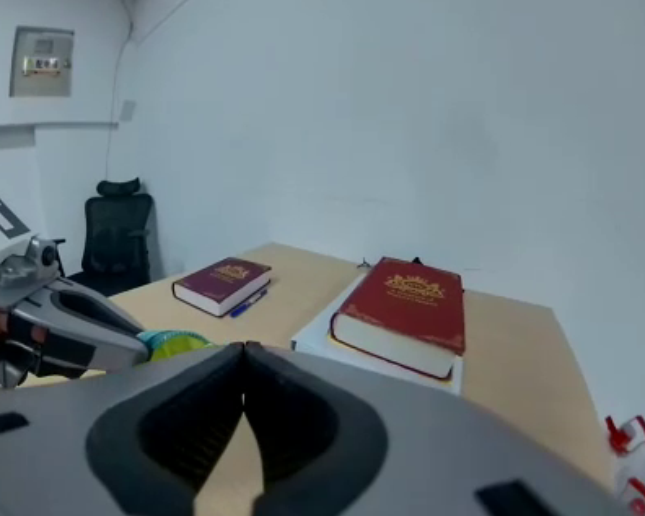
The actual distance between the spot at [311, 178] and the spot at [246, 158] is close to 0.326 metres.
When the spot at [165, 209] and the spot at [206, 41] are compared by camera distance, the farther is the spot at [165, 209].
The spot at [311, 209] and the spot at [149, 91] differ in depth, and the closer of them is the spot at [311, 209].
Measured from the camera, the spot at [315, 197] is 0.876 metres away.
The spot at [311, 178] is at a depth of 0.857 metres.
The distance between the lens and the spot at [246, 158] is 0.955 metres.
